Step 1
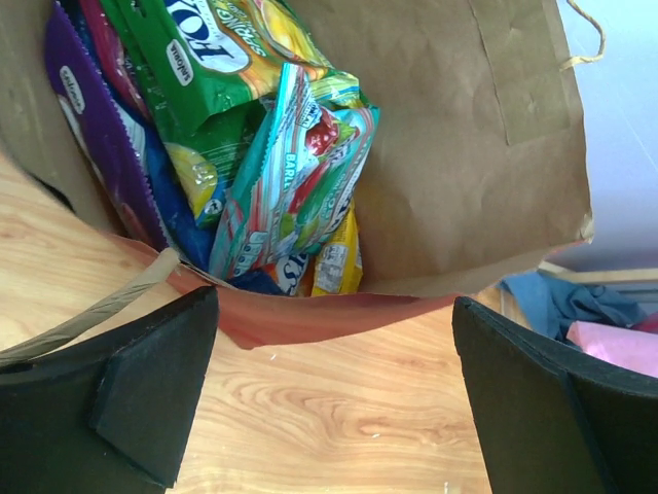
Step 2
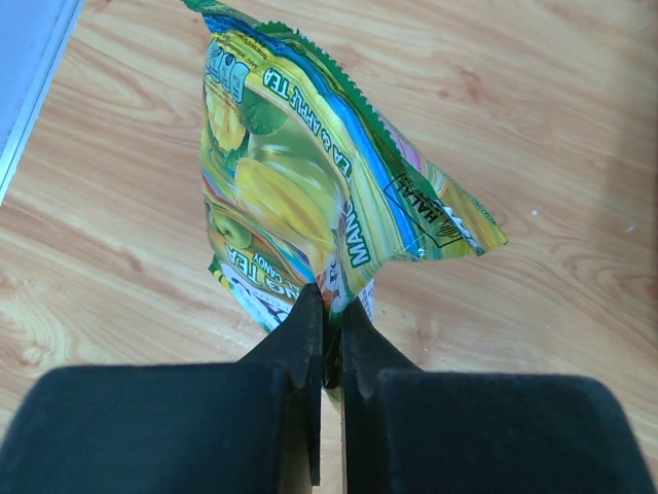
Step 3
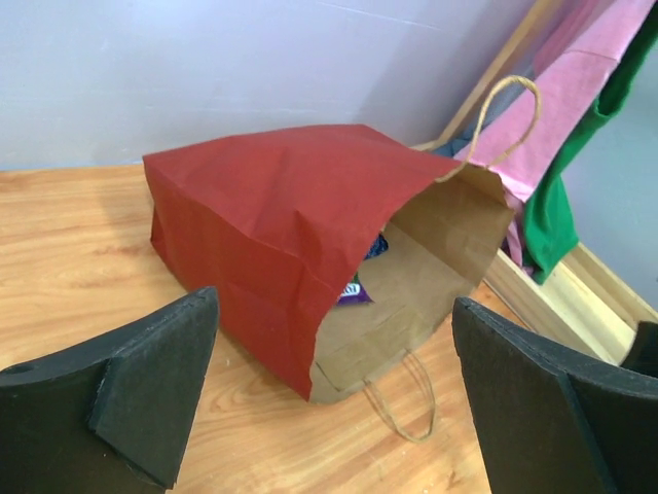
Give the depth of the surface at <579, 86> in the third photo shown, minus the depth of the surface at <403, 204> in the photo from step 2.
13.3 inches
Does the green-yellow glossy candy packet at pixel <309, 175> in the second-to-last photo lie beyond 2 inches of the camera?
Yes
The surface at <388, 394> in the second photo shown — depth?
Approximately 1.3 inches
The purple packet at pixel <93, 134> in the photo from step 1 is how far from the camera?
Approximately 7.9 inches
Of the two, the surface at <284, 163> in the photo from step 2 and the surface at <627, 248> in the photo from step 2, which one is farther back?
The surface at <627, 248> in the photo from step 2
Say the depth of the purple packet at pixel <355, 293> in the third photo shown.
Approximately 20.1 inches
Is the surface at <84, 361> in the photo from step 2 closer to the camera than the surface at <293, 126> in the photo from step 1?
No
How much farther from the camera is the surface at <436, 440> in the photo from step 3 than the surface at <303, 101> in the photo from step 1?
9.4 inches
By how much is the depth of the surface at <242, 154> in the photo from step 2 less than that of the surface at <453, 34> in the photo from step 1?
6.0 inches
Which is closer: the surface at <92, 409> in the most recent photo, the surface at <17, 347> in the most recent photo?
The surface at <92, 409> in the most recent photo
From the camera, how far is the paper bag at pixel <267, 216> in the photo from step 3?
Approximately 12.5 inches
